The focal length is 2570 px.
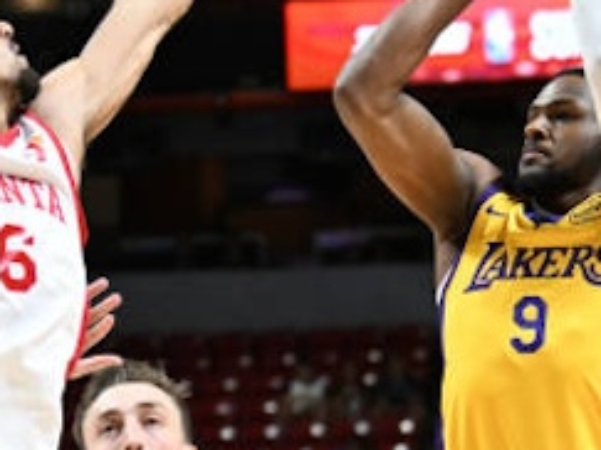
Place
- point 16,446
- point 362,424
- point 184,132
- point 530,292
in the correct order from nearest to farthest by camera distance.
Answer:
point 16,446
point 530,292
point 362,424
point 184,132

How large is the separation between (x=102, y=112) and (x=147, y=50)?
9.0 inches

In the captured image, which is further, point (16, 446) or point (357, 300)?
point (357, 300)

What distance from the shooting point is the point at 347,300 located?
76.5 ft

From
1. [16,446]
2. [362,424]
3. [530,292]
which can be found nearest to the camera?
[16,446]

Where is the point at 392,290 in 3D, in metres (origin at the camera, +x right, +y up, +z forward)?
(0.82, -0.59, 23.21)

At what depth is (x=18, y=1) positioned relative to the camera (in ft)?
74.4

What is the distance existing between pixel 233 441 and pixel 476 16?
13.6 feet

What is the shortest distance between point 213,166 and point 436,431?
5.31m

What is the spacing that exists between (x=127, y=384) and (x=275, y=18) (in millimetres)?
15897

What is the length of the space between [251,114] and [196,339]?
3489mm

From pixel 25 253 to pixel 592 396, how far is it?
151 centimetres

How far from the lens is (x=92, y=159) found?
24701 mm

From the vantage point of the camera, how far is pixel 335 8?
2172cm

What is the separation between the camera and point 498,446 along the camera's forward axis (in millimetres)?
5699

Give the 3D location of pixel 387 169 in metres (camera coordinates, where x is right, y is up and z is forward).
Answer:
(0.20, 0.13, 5.90)

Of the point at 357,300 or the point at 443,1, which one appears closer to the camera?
the point at 443,1

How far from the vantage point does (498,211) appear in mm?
5931

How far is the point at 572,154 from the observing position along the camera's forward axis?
19.4 feet

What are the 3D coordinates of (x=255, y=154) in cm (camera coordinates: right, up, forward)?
(-44, 69, 2522)

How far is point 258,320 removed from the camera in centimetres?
2332

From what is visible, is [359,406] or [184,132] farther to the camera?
[184,132]

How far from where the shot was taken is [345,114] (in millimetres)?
5886
